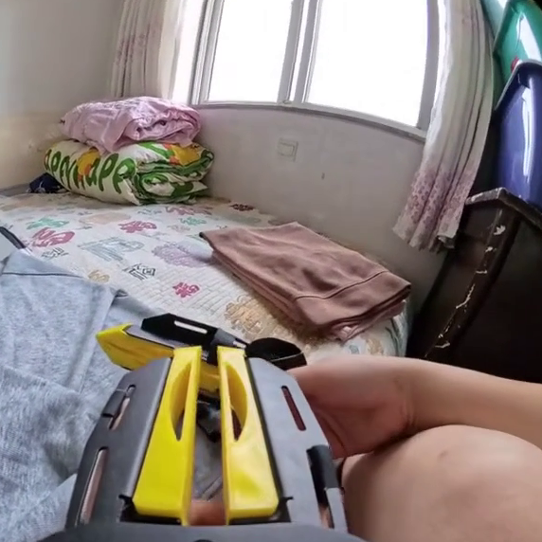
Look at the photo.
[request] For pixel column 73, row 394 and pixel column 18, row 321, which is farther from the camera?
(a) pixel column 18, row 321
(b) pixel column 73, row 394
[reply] a
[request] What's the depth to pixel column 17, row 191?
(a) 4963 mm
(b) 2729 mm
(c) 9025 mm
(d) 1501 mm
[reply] d
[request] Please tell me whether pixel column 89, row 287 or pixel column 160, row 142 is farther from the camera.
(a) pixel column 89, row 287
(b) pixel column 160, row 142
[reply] b
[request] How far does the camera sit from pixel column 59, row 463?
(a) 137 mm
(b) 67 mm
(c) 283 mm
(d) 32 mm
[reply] a
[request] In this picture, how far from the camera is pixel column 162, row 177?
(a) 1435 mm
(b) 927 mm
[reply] a
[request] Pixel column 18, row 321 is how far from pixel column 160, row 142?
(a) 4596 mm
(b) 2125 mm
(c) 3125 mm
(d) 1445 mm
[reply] d
